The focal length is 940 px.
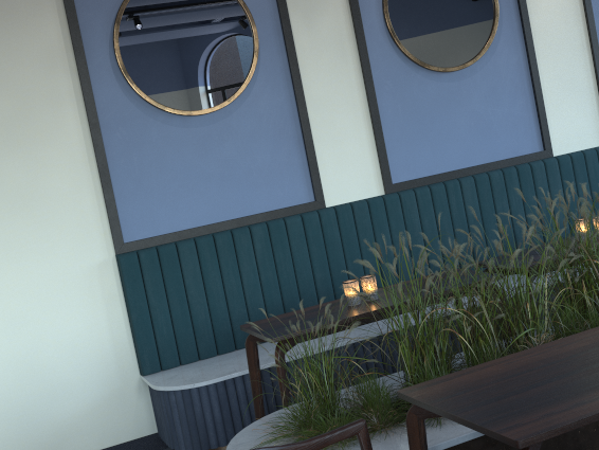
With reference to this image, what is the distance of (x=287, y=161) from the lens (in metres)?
5.72

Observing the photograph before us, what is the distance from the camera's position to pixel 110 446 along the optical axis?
17.7 feet

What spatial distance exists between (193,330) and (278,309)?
527 mm

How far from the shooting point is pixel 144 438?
5439 millimetres

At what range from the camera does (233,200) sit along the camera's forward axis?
5609 mm

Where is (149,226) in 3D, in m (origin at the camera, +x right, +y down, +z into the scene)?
(-0.86, 0.00, 5.44)

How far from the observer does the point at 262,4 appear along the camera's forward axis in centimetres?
565

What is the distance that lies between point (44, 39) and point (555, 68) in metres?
3.37

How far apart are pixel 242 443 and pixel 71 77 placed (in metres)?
2.51

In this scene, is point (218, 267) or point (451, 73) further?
point (451, 73)

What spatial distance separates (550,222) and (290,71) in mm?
2073

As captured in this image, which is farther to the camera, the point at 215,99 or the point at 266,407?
the point at 215,99

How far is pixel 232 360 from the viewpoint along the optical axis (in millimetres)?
5328

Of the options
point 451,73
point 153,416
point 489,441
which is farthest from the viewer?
point 451,73

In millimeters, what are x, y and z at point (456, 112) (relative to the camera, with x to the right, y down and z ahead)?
(1035, -739, 6115)

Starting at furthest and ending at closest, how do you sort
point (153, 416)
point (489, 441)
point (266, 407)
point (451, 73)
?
point (451, 73) > point (153, 416) > point (266, 407) > point (489, 441)

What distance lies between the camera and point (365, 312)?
14.3 feet

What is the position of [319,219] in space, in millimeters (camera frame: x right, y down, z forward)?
(120, -33, 5718)

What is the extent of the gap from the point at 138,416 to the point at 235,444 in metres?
1.85

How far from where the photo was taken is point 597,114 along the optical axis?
256 inches

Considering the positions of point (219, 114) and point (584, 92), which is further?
point (584, 92)

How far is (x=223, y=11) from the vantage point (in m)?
5.55

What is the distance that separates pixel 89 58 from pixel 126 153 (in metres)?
0.56
